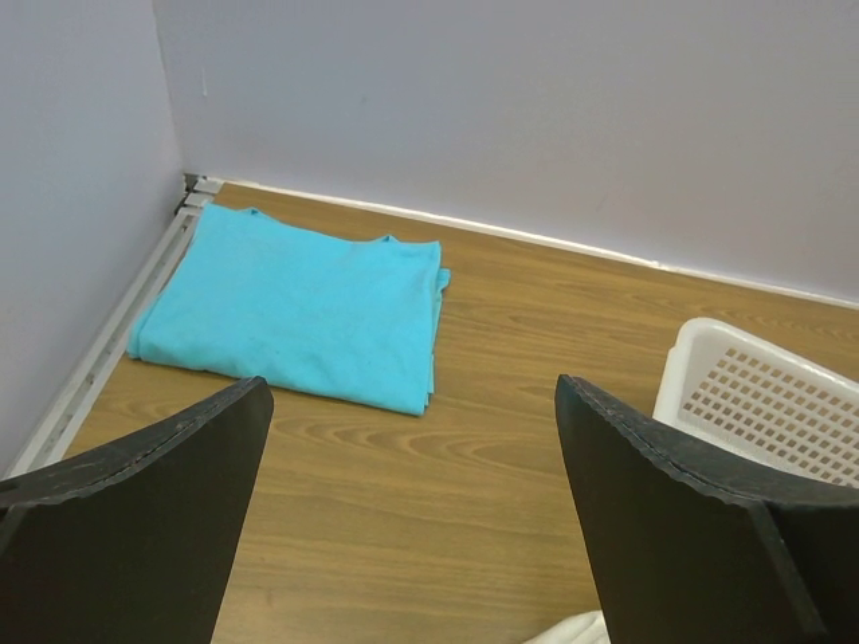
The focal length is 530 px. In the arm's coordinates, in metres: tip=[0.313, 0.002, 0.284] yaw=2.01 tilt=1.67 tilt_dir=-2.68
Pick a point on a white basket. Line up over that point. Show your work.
White basket: at (738, 392)
Where the gripper would land: (346, 642)
Offset right in the image ≈ 0.323 m
Offset up in the image ≈ 0.193 m
Image right, in the arm's axes = (cos(yaw), sin(yaw)) = (cos(2.01), sin(2.01)) = (-0.425, 0.905)
Image up, in the arm's axes = (-sin(yaw), cos(yaw)) = (-0.905, -0.425)
Move = offset right * image right + offset up * image up = 0.323 * (-0.425, 0.905) + 0.193 * (-0.905, -0.425) = (-0.312, 0.210) m
New position = tip + move = (0.313, 0.002) + (-0.312, 0.210) = (0.001, 0.212) m
Distance to move = sqrt((-0.312)^2 + 0.210^2) = 0.376 m
Lined up already (within 0.02 m)? 0.376 >= 0.02, so no
